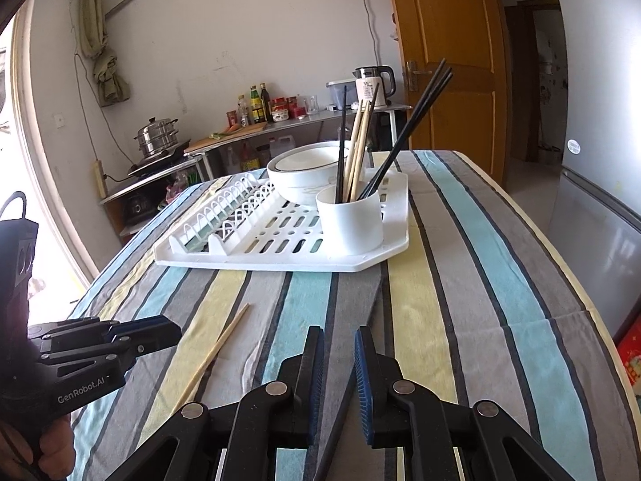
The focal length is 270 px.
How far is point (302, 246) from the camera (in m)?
0.33
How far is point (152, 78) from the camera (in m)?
1.18
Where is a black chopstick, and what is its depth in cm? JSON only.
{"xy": [436, 85], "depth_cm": 20.8}
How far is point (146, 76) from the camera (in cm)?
114.4
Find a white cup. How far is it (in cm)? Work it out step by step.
Location: (352, 227)
Endpoints: (321, 222), (381, 216)
Span in pixels = √((381 - 321)² + (222 - 216)²) = 60 px
Physical span ≈ 6.3 cm
Depth = focal length · physical span / span in pixels = 270 · 6.3 / 60 = 28.4 cm
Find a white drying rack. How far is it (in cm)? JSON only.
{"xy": [248, 227], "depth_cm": 38.3}
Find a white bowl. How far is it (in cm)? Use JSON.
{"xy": [300, 183], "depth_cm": 35.0}
